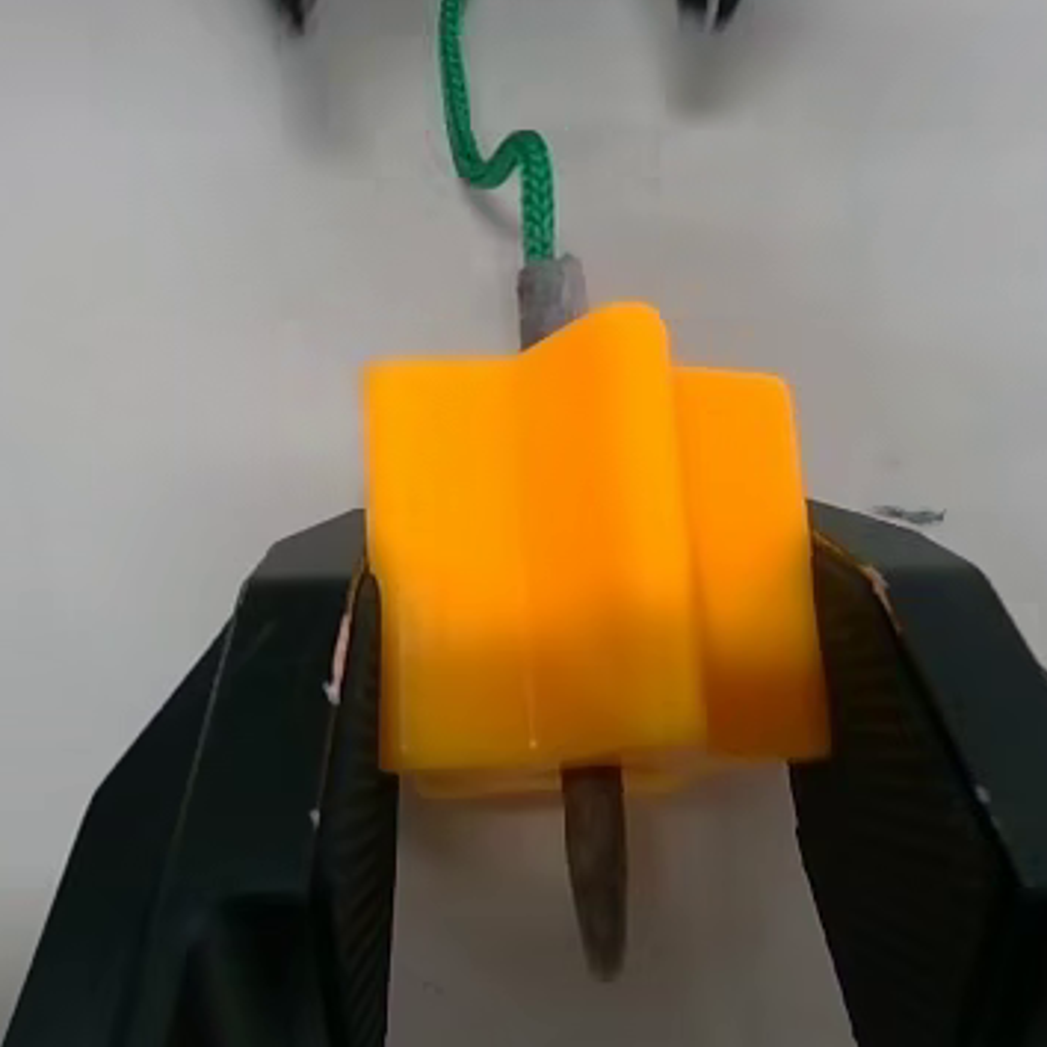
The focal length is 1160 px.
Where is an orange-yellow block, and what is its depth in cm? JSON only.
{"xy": [584, 504], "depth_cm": 7.9}
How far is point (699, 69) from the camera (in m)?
0.125
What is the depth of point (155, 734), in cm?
6.9
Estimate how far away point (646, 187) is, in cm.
12.0
